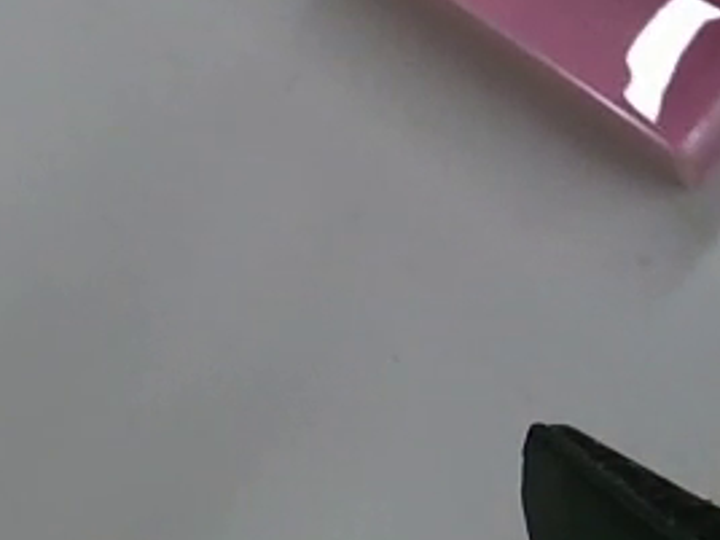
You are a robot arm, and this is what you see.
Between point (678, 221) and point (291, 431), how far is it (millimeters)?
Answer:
It comes to 158mm.
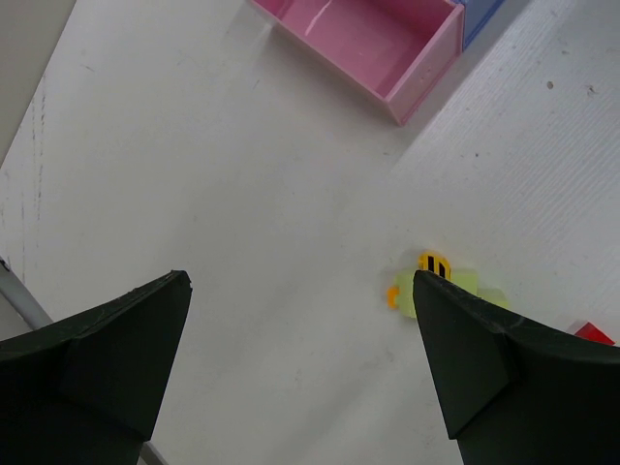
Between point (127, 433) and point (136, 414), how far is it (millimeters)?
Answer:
It comes to 6mm.
